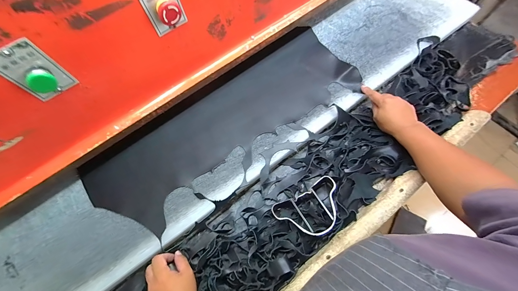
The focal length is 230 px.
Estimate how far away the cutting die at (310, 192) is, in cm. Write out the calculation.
Edge pixels: (270, 208), (336, 208)
Physical size ≈ 13.2 cm
Size in pixels = 336 − 270 = 66 px
Depth = focal length × physical size / size in pixels = 230 × 13.2 / 66 = 46.0 cm
